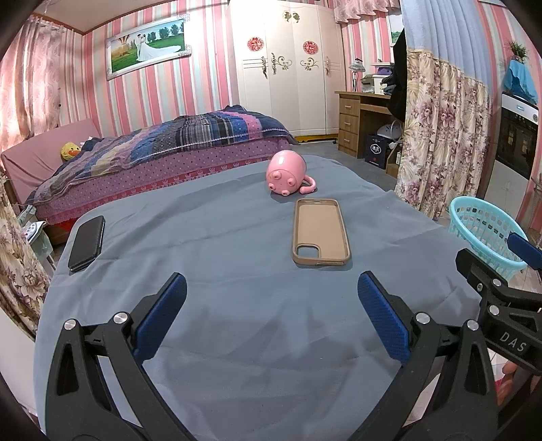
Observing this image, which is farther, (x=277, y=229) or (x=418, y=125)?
(x=418, y=125)

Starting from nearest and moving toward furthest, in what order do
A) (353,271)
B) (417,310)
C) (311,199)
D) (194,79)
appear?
(417,310), (353,271), (311,199), (194,79)

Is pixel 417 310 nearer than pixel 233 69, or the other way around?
pixel 417 310

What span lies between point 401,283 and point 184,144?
1.227 metres

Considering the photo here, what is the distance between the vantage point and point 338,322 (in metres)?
0.184

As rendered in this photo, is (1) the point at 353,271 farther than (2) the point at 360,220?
No

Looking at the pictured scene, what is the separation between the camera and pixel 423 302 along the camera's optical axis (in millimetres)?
181

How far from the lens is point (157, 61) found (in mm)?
2036

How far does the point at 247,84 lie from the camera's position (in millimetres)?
2183

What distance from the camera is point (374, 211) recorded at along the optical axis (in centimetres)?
33.9

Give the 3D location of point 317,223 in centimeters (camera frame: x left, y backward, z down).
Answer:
(-7.2, -32.0, 1.1)

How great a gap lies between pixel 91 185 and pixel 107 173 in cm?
15.1

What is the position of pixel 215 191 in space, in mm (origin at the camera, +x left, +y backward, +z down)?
(113, -421, -50)

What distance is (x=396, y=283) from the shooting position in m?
0.212

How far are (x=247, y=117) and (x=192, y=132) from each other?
0.378 metres

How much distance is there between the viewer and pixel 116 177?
102.2 cm

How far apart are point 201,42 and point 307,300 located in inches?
132.96

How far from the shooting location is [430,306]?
0.174 m

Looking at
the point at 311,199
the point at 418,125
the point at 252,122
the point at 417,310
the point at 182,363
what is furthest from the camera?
the point at 252,122

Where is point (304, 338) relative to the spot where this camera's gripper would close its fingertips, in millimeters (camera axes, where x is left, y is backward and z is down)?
(-32, -44, 82)

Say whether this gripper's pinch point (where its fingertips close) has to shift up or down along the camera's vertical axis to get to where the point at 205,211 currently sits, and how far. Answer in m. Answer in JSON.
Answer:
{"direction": "up", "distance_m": 0.044}

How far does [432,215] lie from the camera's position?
967 millimetres

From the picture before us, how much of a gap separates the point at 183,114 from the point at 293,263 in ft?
10.210

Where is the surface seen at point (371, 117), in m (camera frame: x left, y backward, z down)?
(-1.064, -1.857, -1.039)

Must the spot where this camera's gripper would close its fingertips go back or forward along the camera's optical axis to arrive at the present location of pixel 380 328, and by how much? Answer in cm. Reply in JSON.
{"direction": "back", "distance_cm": 5.3}

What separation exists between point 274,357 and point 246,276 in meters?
0.109

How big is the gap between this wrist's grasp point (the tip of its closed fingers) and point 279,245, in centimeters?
16.0
